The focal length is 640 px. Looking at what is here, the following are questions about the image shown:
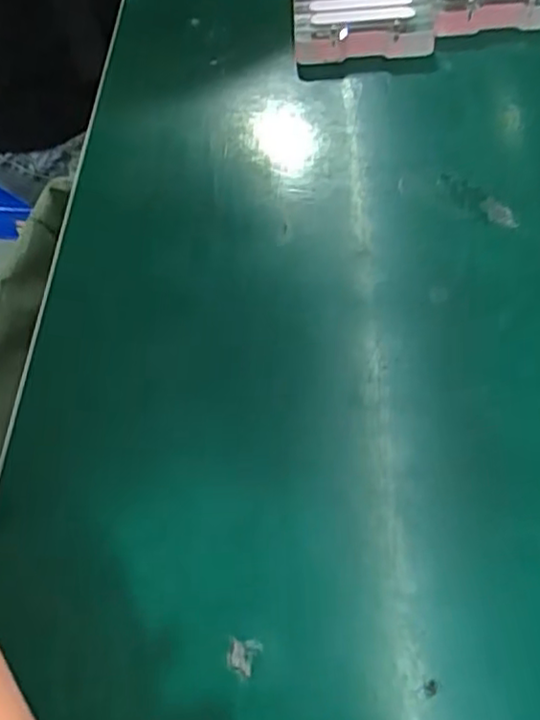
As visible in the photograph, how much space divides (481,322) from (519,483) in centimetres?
5.9

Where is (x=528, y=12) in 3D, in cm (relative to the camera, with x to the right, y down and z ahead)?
(12.9, -17.3, 31.3)

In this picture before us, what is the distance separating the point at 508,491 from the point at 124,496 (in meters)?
0.116

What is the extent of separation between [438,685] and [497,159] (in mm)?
201

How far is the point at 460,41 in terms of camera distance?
0.317 m

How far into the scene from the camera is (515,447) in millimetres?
193

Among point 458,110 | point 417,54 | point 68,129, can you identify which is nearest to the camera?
point 458,110

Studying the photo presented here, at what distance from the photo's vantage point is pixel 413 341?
0.218m

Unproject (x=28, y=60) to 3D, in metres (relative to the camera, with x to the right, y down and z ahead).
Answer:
(-0.225, -0.279, 0.598)

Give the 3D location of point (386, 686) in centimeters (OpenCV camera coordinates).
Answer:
(2.9, 8.3, 16.0)

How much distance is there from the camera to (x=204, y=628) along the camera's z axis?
0.172 meters

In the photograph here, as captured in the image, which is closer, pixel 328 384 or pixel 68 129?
pixel 328 384

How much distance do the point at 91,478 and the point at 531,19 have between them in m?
0.302

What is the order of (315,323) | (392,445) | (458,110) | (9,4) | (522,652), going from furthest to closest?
(9,4) > (458,110) > (315,323) > (392,445) > (522,652)

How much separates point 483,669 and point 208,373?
0.401 ft

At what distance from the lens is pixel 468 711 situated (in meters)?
0.156

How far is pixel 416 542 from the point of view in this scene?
0.180 meters

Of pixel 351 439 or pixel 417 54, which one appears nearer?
pixel 351 439

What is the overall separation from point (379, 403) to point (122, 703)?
0.370ft

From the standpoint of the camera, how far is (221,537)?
18.6cm

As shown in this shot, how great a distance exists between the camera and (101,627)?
0.175 meters

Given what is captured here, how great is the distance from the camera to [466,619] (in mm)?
167

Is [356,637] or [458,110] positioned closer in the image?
[356,637]
